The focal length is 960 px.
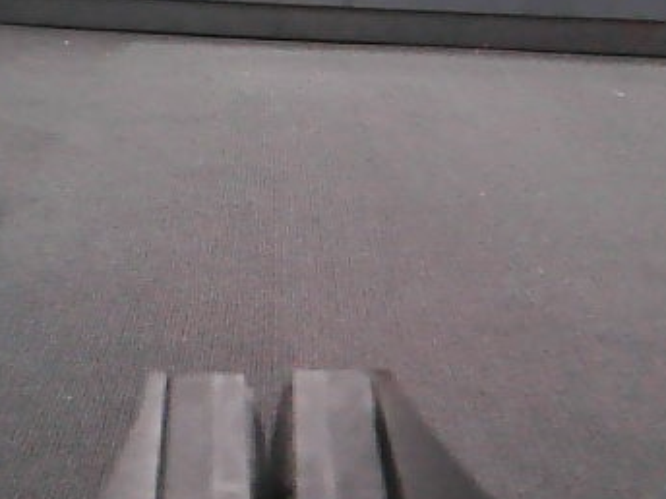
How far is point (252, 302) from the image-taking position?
0.502 metres

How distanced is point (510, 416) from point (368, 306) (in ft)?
0.348

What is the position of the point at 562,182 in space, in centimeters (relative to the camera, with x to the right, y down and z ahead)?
(16.2, -4.8, 70.4)

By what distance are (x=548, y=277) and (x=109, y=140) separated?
1.140 feet

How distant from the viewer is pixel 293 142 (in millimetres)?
745

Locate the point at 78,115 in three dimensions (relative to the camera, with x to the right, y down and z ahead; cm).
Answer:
(-20.9, -11.0, 78.0)

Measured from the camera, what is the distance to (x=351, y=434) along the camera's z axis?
0.335 feet

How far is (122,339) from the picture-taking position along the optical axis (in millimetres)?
457

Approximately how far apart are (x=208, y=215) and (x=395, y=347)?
0.594 ft

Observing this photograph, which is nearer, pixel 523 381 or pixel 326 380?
pixel 326 380

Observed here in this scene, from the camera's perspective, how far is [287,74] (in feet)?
3.011

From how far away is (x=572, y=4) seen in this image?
3.638 ft

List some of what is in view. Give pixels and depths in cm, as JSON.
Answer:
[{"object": "belt", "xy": [514, 231], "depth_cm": 61.7}]

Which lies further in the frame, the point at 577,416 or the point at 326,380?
the point at 577,416

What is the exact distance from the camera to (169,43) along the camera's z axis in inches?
40.52

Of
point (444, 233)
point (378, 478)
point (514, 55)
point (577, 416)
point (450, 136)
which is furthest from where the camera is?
point (514, 55)

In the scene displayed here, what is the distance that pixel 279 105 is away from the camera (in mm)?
830

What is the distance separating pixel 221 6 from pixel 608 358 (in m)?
0.716
